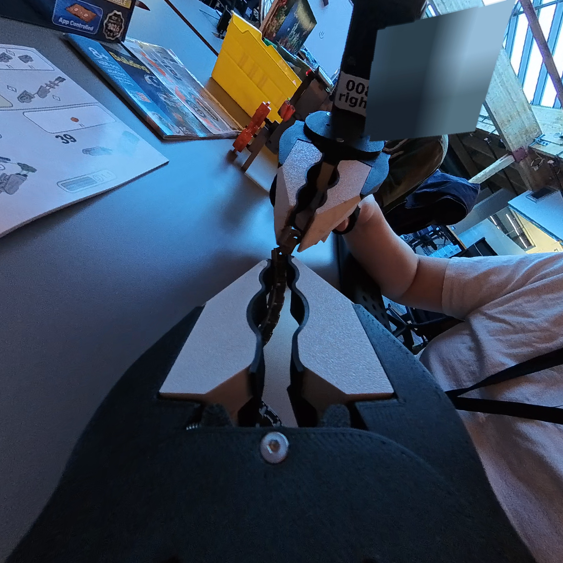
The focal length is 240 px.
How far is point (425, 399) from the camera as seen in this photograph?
0.062m

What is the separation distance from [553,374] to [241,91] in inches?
25.98

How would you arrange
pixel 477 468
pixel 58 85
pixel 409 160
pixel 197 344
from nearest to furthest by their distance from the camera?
pixel 477 468
pixel 197 344
pixel 58 85
pixel 409 160

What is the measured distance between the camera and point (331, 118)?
216mm

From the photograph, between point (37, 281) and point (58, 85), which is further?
point (58, 85)

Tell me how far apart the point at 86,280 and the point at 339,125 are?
0.226 m

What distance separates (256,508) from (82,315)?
13.2cm

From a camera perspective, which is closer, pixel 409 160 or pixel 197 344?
pixel 197 344

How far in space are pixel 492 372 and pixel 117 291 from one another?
16.41 inches

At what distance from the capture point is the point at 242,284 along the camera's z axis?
0.108 m

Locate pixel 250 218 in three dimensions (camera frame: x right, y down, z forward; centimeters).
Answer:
(-3.8, -7.8, 29.2)

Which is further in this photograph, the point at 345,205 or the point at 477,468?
the point at 345,205

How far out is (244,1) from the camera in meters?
3.412

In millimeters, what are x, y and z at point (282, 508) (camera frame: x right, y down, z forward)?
(0, 40, 42)

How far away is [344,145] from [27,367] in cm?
23.9

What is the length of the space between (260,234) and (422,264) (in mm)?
286

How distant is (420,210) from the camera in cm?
114.8

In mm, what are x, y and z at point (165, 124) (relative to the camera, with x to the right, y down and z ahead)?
(-128, -174, 263)

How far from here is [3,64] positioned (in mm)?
169

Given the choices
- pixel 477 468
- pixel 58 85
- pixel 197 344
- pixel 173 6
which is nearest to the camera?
pixel 477 468

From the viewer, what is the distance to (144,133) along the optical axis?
0.240 meters

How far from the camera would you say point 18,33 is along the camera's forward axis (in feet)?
0.643

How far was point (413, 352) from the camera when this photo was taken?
2.032 m
